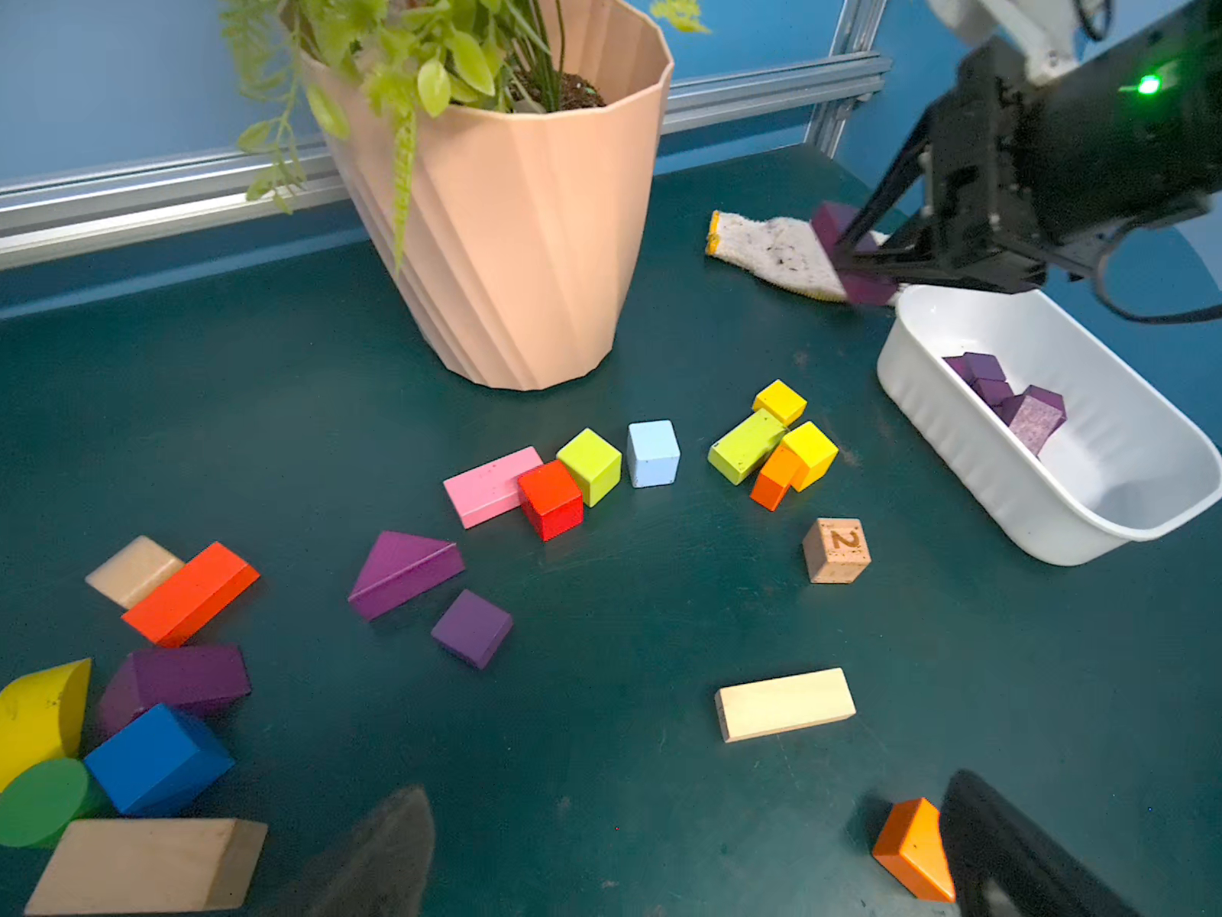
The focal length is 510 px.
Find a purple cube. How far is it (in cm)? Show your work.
Position in the image: (471, 627)
Edges: (445, 611), (499, 646)
Apparent size = √((499 - 445)² + (646 - 611)²) = 64 px
Real size ≈ 3.4 cm
Depth = focal length × real size / apparent size = 510 × 3.4 / 64 = 27.1 cm
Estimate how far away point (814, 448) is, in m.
0.356
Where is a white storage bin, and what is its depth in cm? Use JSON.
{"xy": [1071, 538], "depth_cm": 34.1}
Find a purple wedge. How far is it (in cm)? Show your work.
Position in the image: (402, 572)
Edges: (381, 533), (415, 596)
Apparent size = √((415 - 381)² + (596 - 533)²) = 72 px
Real size ≈ 3.7 cm
Depth = focal length × real size / apparent size = 510 × 3.7 / 72 = 26.2 cm
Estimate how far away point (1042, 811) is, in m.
0.288
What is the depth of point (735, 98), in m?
0.534
